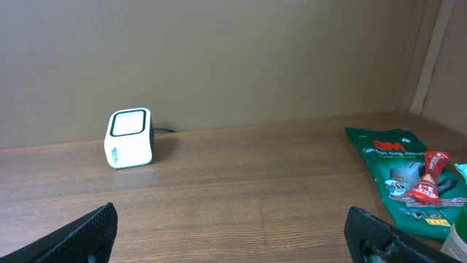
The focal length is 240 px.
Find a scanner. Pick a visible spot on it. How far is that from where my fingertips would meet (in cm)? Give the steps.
Where the fingertips would meet: pixel (230, 217), depth ≈ 9.5 cm
Scanner: pixel (130, 137), depth ≈ 48.2 cm
Forward = object depth - fingertip depth = 48.2 - 9.5 = 38.7 cm
Right of the fingertips ≈ -20.6 cm
Down from the fingertips ≈ -2.1 cm
Total distance = √(forward² + right² + down²) = √(38.7² + (-20.6)² + (-2.1)²) = 43.9 cm
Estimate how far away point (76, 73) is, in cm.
55.5
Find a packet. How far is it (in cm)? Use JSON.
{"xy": [400, 173], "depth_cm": 39.8}
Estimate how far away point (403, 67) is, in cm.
61.4
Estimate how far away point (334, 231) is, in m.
0.313
